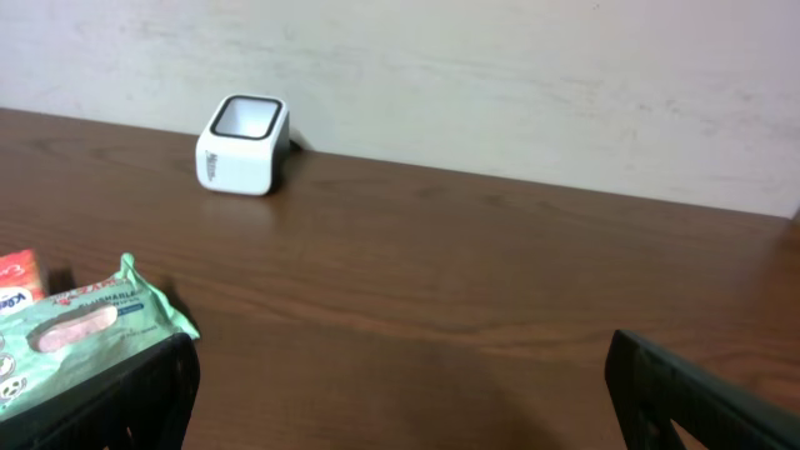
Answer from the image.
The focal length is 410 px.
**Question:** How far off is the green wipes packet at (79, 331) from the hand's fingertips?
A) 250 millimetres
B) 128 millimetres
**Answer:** A) 250 millimetres

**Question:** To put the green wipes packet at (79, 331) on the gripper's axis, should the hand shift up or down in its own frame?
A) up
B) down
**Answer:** B) down

